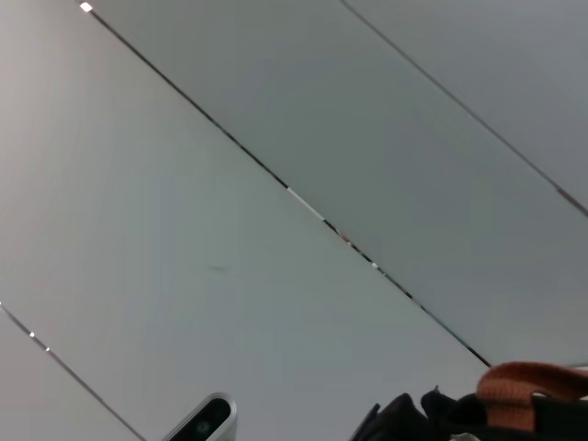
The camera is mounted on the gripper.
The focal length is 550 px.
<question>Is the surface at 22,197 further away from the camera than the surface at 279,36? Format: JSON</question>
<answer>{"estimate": true}</answer>
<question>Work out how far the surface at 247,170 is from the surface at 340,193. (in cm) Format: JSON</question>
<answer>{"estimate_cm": 16.9}</answer>
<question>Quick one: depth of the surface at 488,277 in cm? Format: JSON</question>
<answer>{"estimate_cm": 66.7}</answer>
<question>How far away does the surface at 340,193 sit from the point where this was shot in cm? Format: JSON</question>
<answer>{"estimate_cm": 76.2}</answer>
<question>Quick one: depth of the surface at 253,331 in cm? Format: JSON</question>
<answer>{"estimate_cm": 79.8}</answer>
